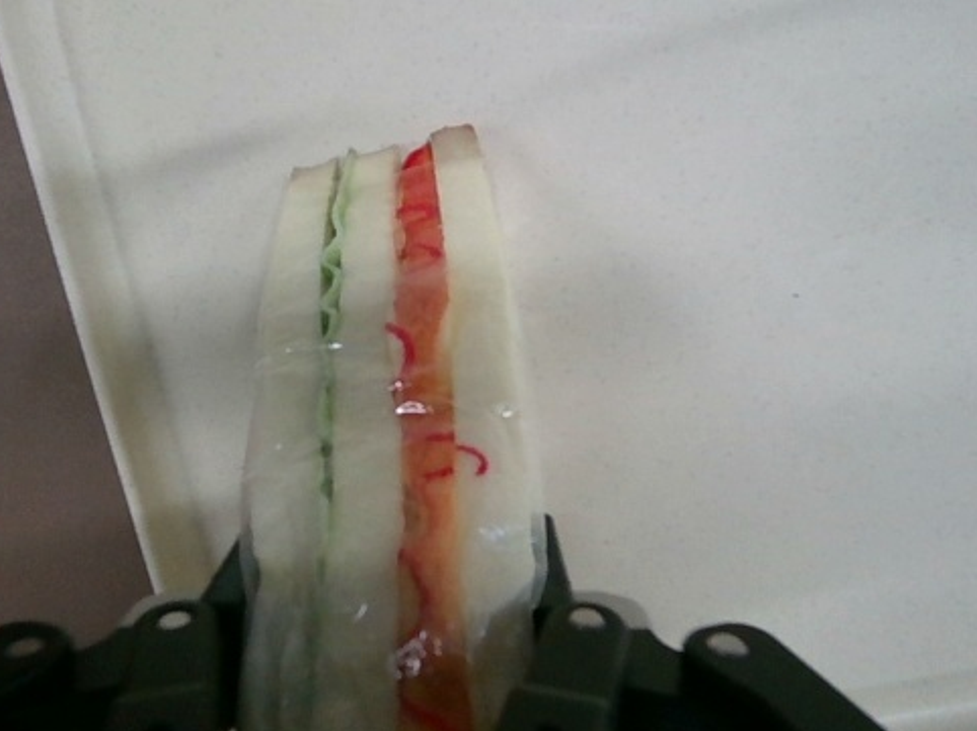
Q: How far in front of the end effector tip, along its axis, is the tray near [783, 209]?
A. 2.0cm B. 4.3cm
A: B.
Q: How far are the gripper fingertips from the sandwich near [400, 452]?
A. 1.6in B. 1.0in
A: A.
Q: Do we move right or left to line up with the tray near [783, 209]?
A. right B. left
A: A.
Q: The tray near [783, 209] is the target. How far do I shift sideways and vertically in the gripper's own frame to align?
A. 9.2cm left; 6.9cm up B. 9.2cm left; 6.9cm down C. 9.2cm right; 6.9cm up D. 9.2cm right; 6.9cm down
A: C.
